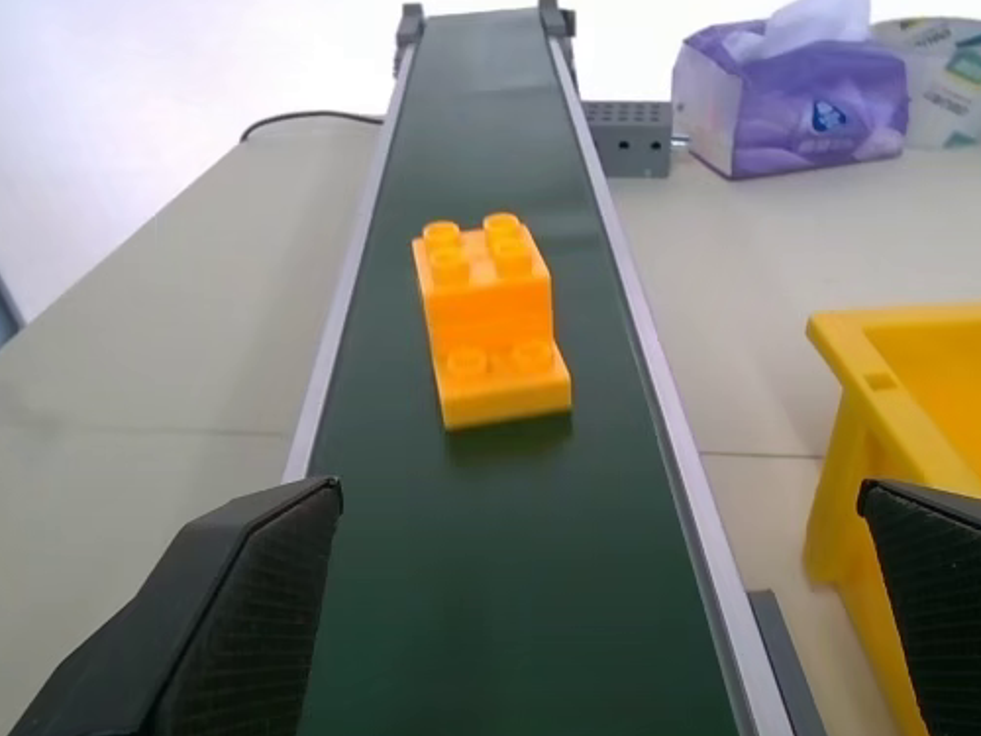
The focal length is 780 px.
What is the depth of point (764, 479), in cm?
27.2
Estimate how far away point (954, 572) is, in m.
0.082
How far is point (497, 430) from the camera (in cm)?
18.8
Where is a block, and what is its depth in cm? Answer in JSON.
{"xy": [487, 318], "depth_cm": 19.0}
